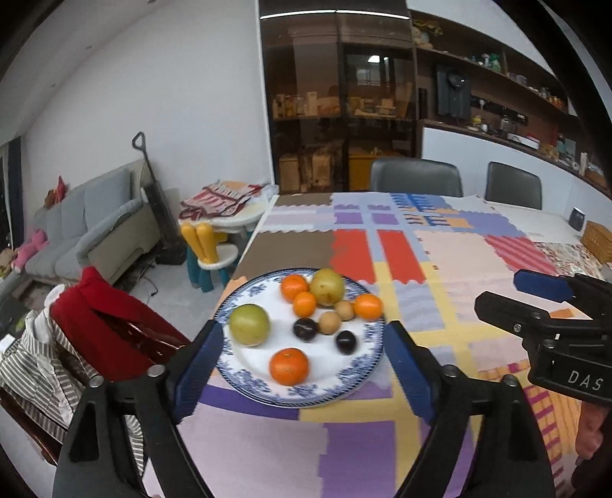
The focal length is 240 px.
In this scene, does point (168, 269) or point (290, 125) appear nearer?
point (290, 125)

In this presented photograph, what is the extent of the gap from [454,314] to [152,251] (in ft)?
7.698

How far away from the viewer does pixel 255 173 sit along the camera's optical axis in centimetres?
158.9

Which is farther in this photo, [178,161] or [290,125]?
[178,161]

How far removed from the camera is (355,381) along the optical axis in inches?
8.15

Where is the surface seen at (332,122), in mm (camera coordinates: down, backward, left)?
(-817, -1214, -170)

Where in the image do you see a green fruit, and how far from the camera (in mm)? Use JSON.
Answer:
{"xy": [249, 325], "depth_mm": 242}

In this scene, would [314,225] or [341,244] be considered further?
[314,225]

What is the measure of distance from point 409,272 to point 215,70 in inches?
68.30

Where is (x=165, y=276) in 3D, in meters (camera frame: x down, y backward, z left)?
(0.120, -1.633, 1.088)

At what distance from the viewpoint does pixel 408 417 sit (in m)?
0.176

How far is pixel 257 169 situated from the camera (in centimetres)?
156.9

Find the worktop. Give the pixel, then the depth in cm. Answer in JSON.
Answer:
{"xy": [440, 307], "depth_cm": 29.1}

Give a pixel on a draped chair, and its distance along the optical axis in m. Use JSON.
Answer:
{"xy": [111, 326], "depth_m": 0.307}

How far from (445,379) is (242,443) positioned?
0.650 feet

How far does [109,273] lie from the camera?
1.272m

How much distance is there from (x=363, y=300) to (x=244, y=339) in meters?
0.143

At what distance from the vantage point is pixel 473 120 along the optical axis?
3.633 feet

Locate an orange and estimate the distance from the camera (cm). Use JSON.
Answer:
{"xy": [289, 366], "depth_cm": 20.6}

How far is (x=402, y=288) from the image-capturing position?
333 mm

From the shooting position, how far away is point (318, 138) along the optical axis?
1285 millimetres

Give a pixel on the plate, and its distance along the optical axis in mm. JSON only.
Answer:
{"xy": [245, 387], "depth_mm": 206}
